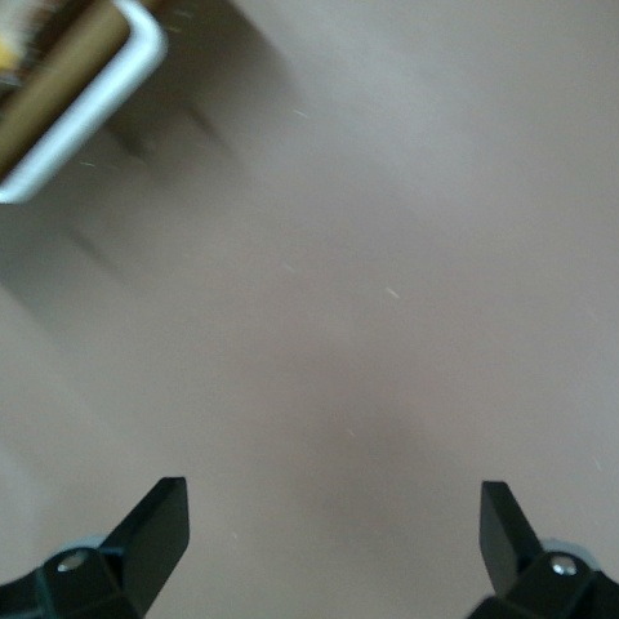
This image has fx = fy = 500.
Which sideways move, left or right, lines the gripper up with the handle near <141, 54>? left
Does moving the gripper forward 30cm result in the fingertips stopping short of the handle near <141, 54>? nope
